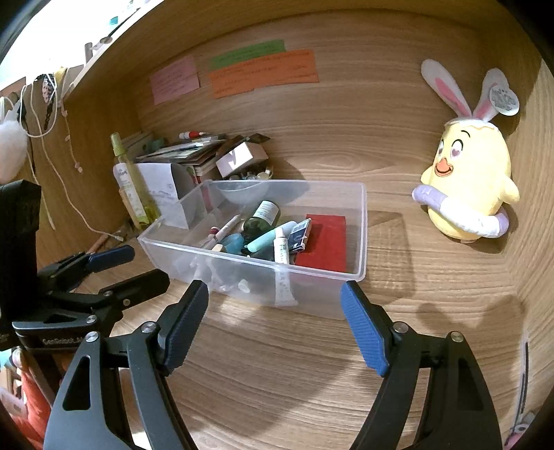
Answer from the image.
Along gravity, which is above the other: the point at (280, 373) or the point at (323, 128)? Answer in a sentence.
It's the point at (323, 128).
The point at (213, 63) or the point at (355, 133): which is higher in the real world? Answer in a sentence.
The point at (213, 63) is higher.
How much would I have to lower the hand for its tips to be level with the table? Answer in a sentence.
The tips are 9.1cm up.
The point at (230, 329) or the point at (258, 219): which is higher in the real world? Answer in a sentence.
The point at (258, 219) is higher.
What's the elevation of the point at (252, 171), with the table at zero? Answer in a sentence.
It's 6.3cm up.
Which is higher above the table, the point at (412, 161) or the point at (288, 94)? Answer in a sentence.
The point at (288, 94) is higher.
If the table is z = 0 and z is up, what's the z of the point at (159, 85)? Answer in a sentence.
It's 29.9cm up.
